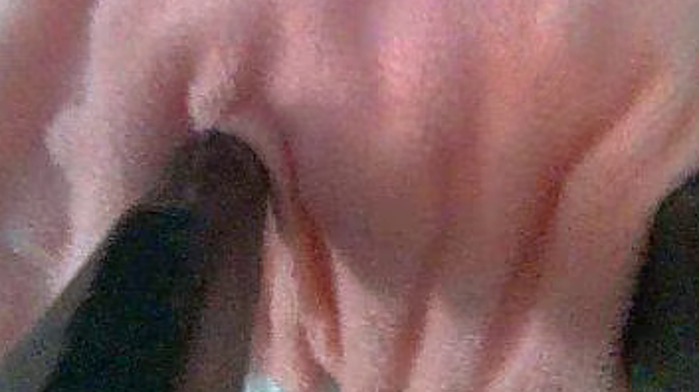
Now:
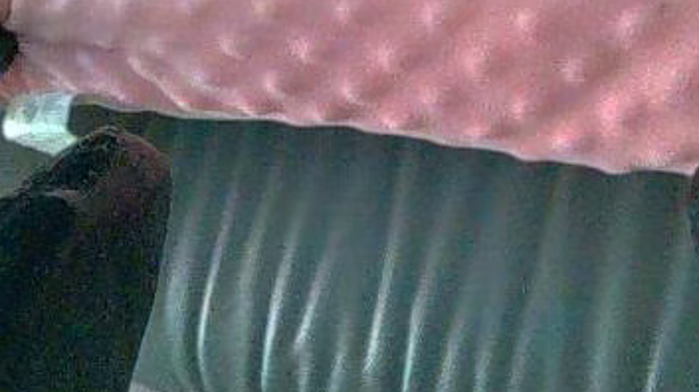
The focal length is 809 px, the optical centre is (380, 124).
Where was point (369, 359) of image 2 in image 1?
out of view
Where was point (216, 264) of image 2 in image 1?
out of view
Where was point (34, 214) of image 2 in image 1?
on the gripper
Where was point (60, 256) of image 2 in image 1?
on the gripper
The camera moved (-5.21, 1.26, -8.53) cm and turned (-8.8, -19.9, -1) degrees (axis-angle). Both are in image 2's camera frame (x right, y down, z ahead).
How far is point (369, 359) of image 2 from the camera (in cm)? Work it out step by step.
In image 1: out of view, so can't triangulate
Depth by eye ≈ 31.0 cm
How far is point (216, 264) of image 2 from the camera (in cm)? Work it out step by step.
In image 1: out of view, so can't triangulate
Depth by eye ≈ 34.8 cm
